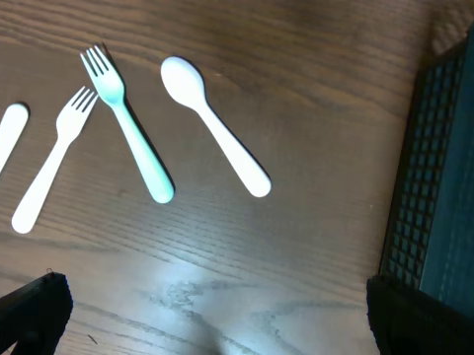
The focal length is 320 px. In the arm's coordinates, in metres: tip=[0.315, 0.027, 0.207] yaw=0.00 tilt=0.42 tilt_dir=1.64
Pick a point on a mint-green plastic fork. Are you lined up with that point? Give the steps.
Mint-green plastic fork: pixel (128, 124)
Going straight down, the gripper lands at: (220, 203)
Gap right in the image: about -0.089 m
Gap up in the image: about 0.075 m
Image right, in the arm's axes = (cos(yaw), sin(yaw)) = (cos(0.00), sin(0.00)) = (1.000, 0.000)
Image up, in the arm's axes = (-sin(yaw), cos(yaw)) = (0.000, 1.000)
Move = gap right * image right + gap up * image up = -0.089 * (1.000, 0.000) + 0.075 * (0.000, 1.000) = (-0.089, 0.075) m
New position = tip + move = (0.315, 0.027) + (-0.089, 0.075) = (0.226, 0.102) m
Distance to move = sqrt((-0.089)^2 + 0.075^2) = 0.116 m
Lined up (within 0.02 m)? 0.116 >= 0.02, so no
